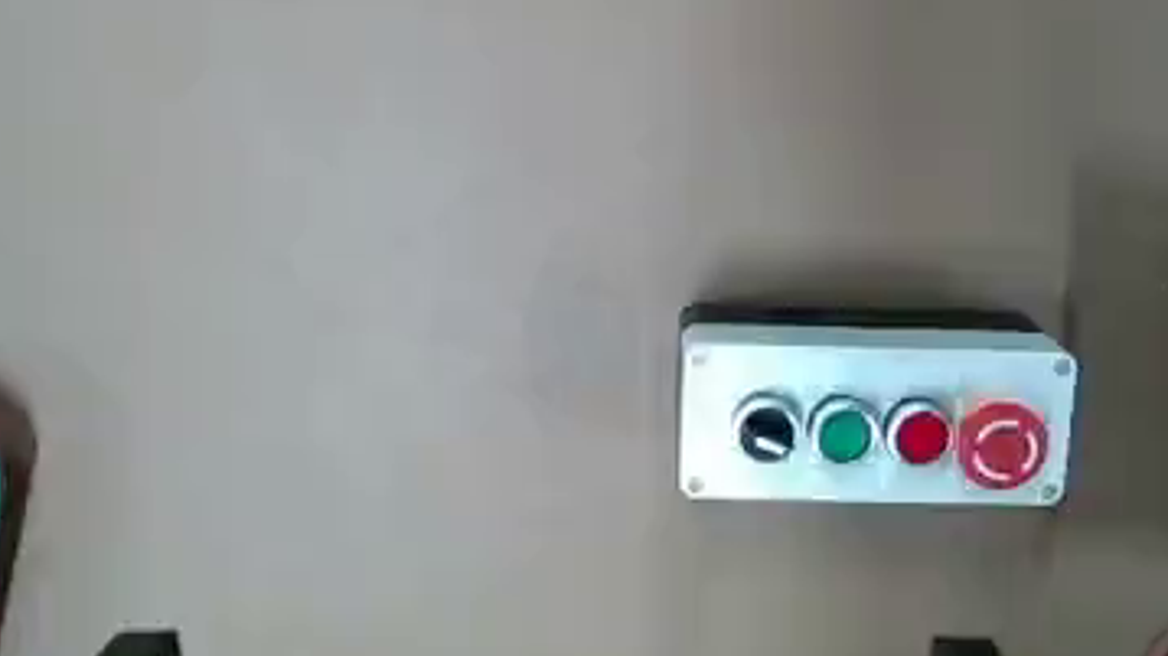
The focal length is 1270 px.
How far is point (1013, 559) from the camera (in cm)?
63.8
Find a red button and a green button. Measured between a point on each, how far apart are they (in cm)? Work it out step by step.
Red button: at (999, 438), depth ≈ 53.6 cm
Green button: at (846, 432), depth ≈ 54.4 cm
Offset across the image ≈ 6.4 cm
Depth offset = 54.4 - 53.6 = 0.8 cm
Straight-line distance = sqrt(offset across the image^2 + depth offset^2) = sqrt(6.4^2 + 0.8^2) = 6.4 cm
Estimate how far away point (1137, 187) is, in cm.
59.6
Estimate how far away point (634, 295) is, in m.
0.611
